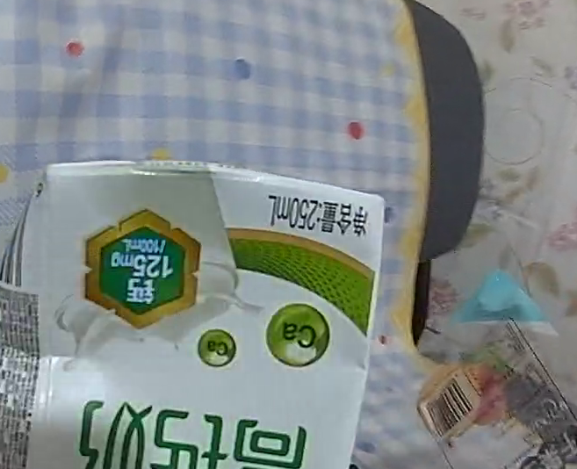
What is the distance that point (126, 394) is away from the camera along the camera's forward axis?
0.097m

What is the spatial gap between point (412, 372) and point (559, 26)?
1.492 feet

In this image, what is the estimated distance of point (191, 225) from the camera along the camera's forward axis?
0.103 m

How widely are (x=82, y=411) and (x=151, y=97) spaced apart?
10.79 inches

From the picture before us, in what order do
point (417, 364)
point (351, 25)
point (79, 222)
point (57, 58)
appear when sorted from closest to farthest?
point (79, 222), point (57, 58), point (351, 25), point (417, 364)

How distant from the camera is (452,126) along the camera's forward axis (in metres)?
0.537

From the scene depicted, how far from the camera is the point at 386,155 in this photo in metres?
0.481

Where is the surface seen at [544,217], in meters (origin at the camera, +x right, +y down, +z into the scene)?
(0.320, -0.035, 0.620)

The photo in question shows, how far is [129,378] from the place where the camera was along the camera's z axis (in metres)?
0.098

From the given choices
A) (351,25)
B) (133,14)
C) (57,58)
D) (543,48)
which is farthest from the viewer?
(543,48)

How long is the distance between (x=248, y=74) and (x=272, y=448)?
0.326 m

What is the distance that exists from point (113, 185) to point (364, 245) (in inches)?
2.00

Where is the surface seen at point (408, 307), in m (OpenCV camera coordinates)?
(0.124, 0.070, 0.540)

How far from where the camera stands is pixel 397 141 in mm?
488

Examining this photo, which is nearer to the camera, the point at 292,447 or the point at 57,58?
the point at 292,447

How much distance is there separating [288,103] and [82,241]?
0.330 metres

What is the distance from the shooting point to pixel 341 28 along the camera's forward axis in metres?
0.448

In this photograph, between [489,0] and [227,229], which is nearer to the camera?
[227,229]

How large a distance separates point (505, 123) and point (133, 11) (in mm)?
478

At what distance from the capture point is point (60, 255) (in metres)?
0.098

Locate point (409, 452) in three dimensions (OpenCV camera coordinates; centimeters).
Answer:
(9.3, 15.0, 36.1)

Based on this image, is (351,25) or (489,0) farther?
(489,0)

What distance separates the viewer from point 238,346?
10.5cm
